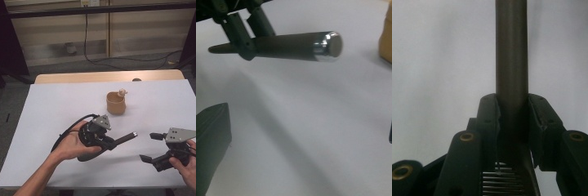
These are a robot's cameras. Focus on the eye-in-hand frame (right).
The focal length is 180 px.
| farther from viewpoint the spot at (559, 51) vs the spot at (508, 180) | The spot at (559, 51). |
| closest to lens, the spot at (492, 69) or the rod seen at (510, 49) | The rod seen at (510, 49). |
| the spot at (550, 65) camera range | 226 millimetres. |
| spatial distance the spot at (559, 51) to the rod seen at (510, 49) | 181 millimetres. |
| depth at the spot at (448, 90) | 200 millimetres. |
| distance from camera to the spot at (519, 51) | 81 millimetres. |
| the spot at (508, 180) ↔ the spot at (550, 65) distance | 178 millimetres. |
